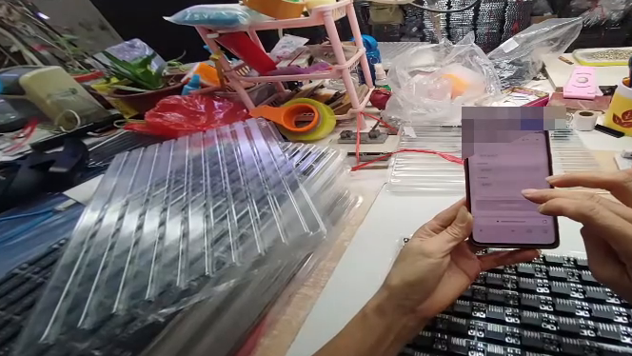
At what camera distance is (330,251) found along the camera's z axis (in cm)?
44.1

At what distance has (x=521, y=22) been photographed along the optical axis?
7.029ft

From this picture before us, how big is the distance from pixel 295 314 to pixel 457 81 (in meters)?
0.61

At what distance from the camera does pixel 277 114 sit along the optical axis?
0.69m

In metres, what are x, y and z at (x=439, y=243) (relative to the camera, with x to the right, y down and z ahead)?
(0.102, 0.074, 0.244)

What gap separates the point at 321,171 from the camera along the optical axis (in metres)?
0.41

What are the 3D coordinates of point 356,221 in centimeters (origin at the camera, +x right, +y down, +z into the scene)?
(6.3, 8.4, 46.5)

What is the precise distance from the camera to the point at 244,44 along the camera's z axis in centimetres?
60.9

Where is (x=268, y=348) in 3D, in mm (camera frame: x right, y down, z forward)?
(-38, 224, 374)

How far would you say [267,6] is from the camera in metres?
0.50

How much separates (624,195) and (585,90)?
0.64 metres

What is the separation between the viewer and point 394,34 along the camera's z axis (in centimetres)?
303.7

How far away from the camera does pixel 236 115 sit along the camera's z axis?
777 millimetres

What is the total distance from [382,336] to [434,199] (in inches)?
9.43

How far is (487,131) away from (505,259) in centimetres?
15.2

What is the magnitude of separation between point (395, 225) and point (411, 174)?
0.12m

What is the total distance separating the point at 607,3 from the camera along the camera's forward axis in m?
1.39

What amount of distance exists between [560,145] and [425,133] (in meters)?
0.25
